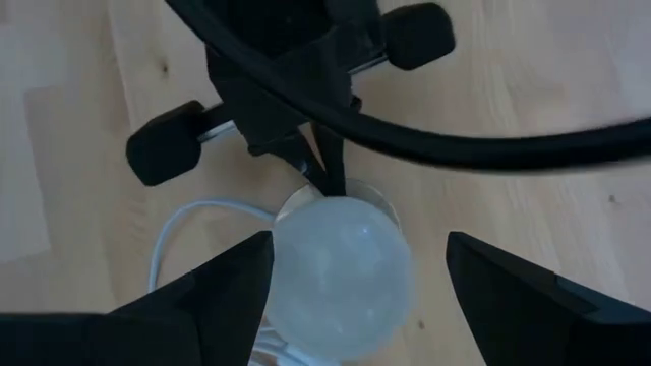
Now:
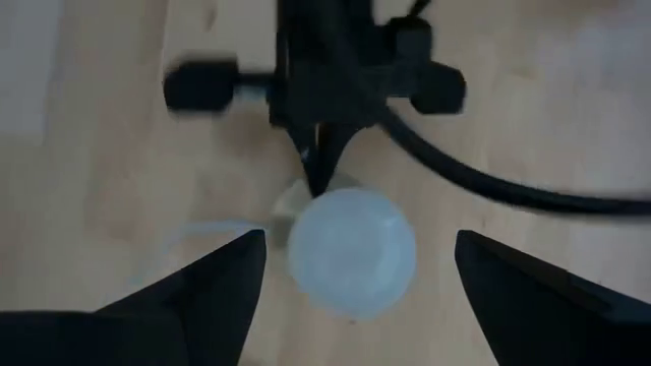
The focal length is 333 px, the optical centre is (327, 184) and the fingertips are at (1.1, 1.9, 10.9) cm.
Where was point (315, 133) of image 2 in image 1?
[308, 139]
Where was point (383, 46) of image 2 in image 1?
[315, 14]
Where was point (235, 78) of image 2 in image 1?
[198, 127]
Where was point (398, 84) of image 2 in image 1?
[350, 52]
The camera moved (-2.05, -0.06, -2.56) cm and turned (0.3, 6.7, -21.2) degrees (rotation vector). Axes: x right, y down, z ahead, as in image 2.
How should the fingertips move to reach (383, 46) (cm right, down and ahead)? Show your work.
In image 1: (315, 14)
Lens distortion: small
Corrected for the turn = (315, 14) rotated by (-0.3, -6.7, 21.2) degrees = (339, 16)
Shift in x = 339 - 383 = -44 px
Pixels from centre = 339 - 327 = 12 px
Depth = (focal length * move right - pixels from centre * move ahead) / shift = (333 * (-2.05) - 12 * (-2.56)) / (-44) = (-682.65 - (-30.72)) / (-44) = -651.93 / (-44) = 14.8 cm
Right of the camera = (x - centre x) * depth / focal length = (383 - 327) * 14.8 / 333 = 2.5 cm
Down from the camera = (y - centre y) * depth / focal length = (46 - 184) * 14.8 / 333 = -6.1 cm
Offset = (right, down, depth) - fingertips = (2.5, -6.1, 14.8) - (1.1, 1.9, 10.9) = (1.4, -8.0, 3.9) cm
Between the fingers? no
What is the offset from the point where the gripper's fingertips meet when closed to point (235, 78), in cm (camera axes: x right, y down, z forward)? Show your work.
In image 1: (198, 127)
Lens distortion: small
Corrected for the turn = (198, 127) rotated by (-0.3, -6.7, 21.2) degrees = (183, 74)
Shift in x = 183 - 235 = -52 px
Pixels from centre = 183 - 327 = -144 px
Depth = (focal length * move right - pixels from centre * move ahead) / shift = (333 * (-2.05) - (-144) * (-2.56)) / (-52) = (-682.65 - 368.64) / (-52) = -1051.29 / (-52) = 20.2 cm
Right of the camera = (x - centre x) * depth / focal length = (235 - 327) * 20.2 / 333 = -5.6 cm
Down from the camera = (y - centre y) * depth / focal length = (78 - 184) * 20.2 / 333 = -6.4 cm
Offset = (right, down, depth) - fingertips = (-5.6, -6.4, 20.2) - (1.1, 1.9, 10.9) = (-6.7, -8.3, 9.3) cm
Between the fingers? no
